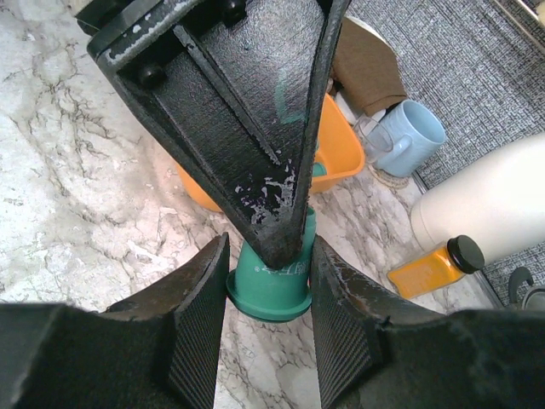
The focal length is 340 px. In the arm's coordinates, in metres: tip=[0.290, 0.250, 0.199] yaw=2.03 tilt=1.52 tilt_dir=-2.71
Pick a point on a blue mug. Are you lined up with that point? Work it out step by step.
Blue mug: at (424, 141)
Where the gripper would land if lowered vertically: (168, 344)
Offset right in the picture ≈ 0.297 m
Offset up in the picture ≈ 0.293 m
Picture right, in the arm's axes = (cos(yaw), sin(yaw)) = (cos(2.03), sin(2.03)) = (-0.443, 0.896)
Picture up, in the arm's axes = (-sin(yaw), cos(yaw)) = (-0.896, -0.443)
Move = offset right · picture right + offset up · picture up = 0.297 · (-0.443, 0.896) + 0.293 · (-0.896, -0.443) = (-0.394, 0.136) m
Target = tip + move = (0.290, 0.250) + (-0.394, 0.136) = (-0.104, 0.386) m
Length of the move = √((-0.394)² + 0.136²) = 0.417 m
Lined up (within 0.02 m)? 0.417 ≥ 0.02, so no
